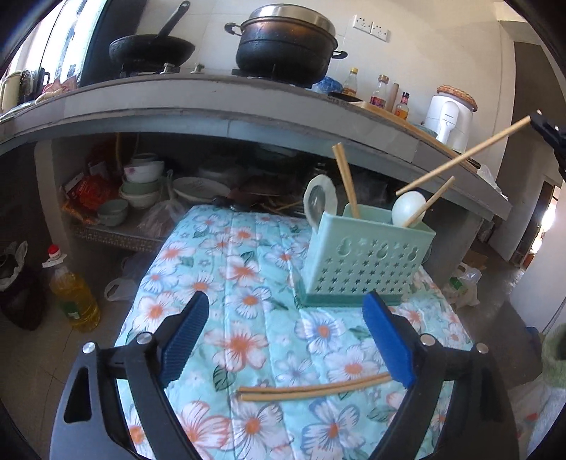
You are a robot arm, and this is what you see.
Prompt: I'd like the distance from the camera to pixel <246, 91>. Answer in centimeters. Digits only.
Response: 29.8

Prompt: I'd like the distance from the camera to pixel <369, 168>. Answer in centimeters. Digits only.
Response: 43.5

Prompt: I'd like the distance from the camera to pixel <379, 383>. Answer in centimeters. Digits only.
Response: 20.0

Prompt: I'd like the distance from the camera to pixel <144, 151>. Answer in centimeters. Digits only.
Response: 81.7

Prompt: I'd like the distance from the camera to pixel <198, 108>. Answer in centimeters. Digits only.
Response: 30.2

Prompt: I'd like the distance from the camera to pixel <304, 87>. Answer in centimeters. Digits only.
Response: 53.5

